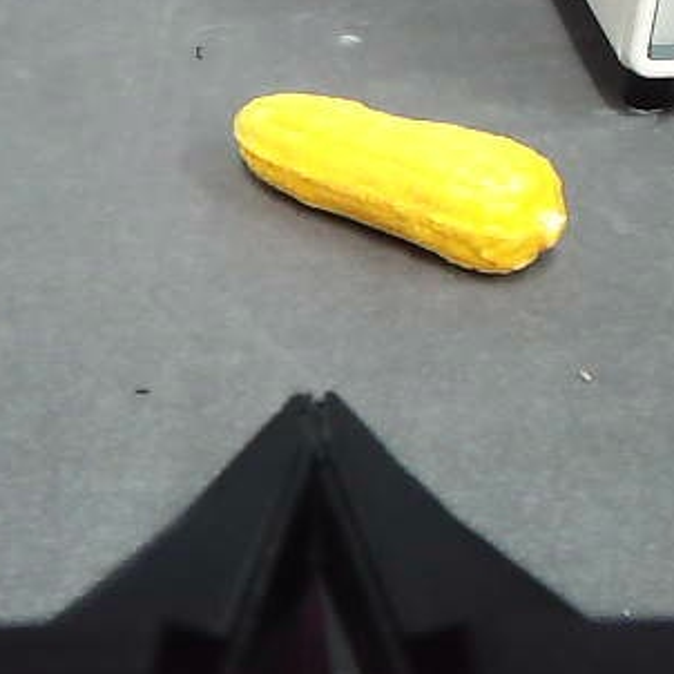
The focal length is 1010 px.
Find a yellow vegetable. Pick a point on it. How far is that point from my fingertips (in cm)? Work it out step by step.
Where the fingertips would meet: pixel (321, 466), depth ≈ 12.3 cm
Yellow vegetable: pixel (472, 197), depth ≈ 32.7 cm
Forward = object depth - fingertip depth = 32.7 - 12.3 = 20.4 cm
Right of the fingertips ≈ 5.0 cm
Down from the fingertips ≈ -3.8 cm
Straight-line distance = √(forward² + right² + down²) = √(20.4² + 5.0² + (-3.8)²) = 21.3 cm
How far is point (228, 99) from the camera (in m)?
0.46
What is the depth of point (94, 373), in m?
0.31
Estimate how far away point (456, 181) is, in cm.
33.0
